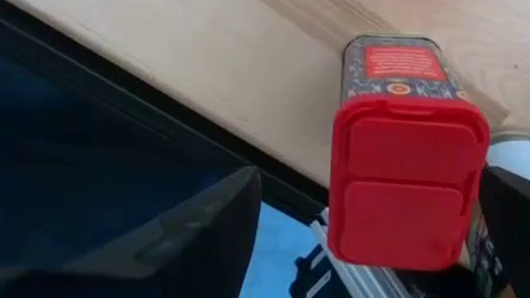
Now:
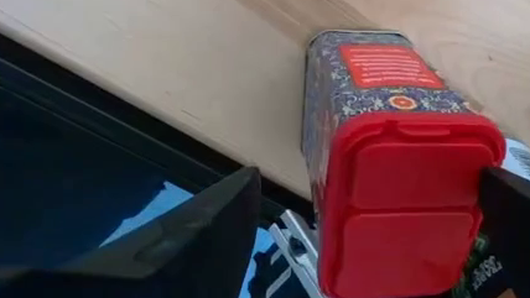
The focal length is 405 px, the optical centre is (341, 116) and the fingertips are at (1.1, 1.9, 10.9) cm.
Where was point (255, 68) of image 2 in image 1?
[297, 74]
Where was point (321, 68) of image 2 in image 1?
[347, 67]
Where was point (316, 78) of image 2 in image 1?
[345, 78]
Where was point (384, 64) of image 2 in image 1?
[398, 61]
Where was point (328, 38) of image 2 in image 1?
[359, 41]
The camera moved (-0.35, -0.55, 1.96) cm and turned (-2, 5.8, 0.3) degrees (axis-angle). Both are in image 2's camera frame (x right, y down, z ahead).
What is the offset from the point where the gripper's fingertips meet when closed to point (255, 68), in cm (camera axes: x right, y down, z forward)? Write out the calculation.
Same point in image 1: (297, 74)
Lens distortion: small
With the camera's turn undone = (297, 74) rotated by (2, -5.8, -0.3) degrees = (254, 59)
Parallax in y = 59 - 68 = -9 px, too small to triangulate
Depth ≈ 18.9 cm
Right of the camera = (x - centre x) · depth / focal length = (255 - 341) · 18.9 / 405 = -4.0 cm
Down from the camera = (y - centre y) · depth / focal length = (68 - 116) · 18.9 / 405 = -2.2 cm
Offset = (right, down, depth) - fingertips = (-4.0, -2.2, 18.9) - (1.1, 1.9, 10.9) = (-5.1, -4.1, 8.0) cm
Would closing now pinch that exact spot? no
